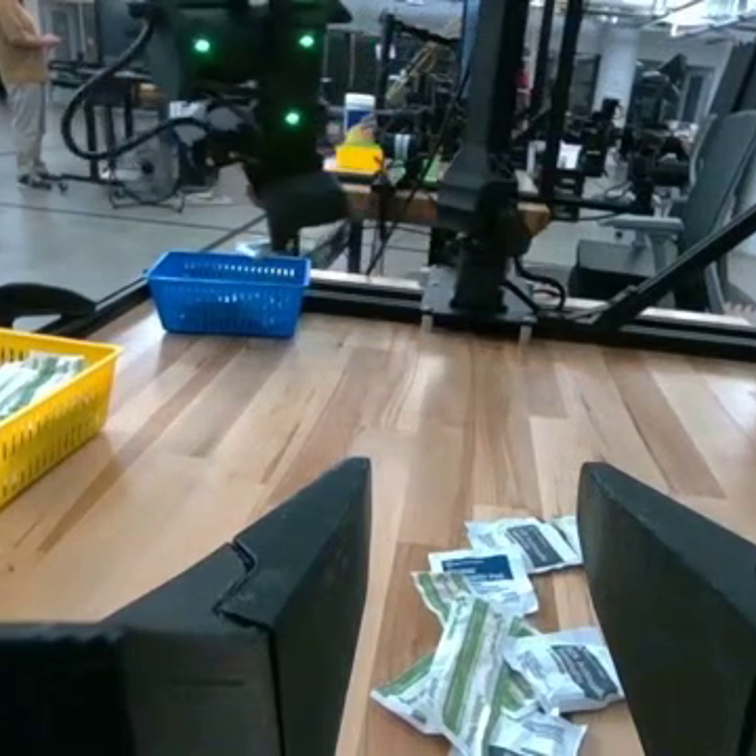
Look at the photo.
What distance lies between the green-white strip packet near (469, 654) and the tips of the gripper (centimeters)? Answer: About 22.7 cm
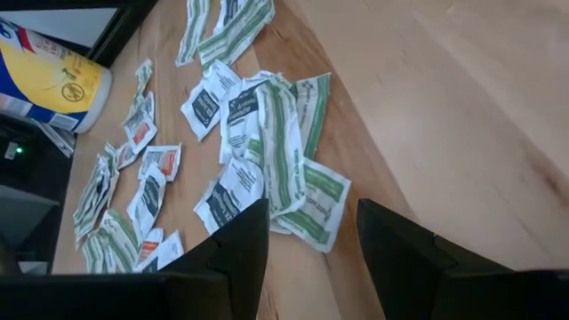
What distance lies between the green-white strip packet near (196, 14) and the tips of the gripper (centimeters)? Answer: About 26.5 cm
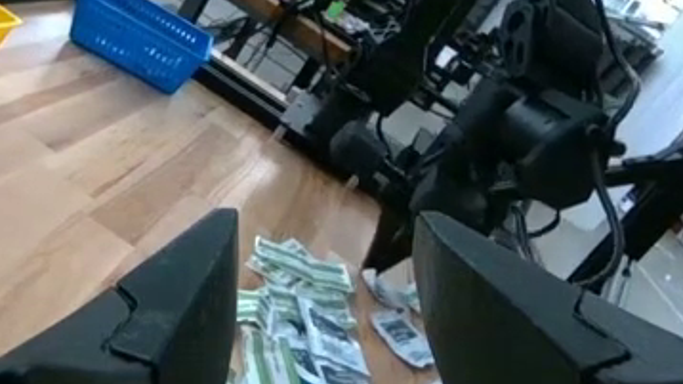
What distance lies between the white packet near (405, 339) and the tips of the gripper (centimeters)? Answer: About 42.4 cm
